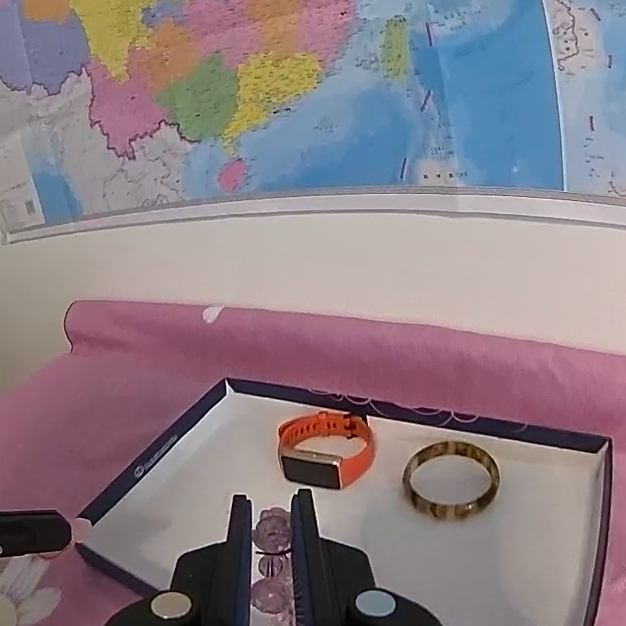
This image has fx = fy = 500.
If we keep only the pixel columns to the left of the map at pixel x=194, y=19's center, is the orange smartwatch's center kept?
no
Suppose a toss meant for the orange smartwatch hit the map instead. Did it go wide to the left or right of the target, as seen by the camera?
left
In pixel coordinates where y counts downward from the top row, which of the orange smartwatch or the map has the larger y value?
the orange smartwatch
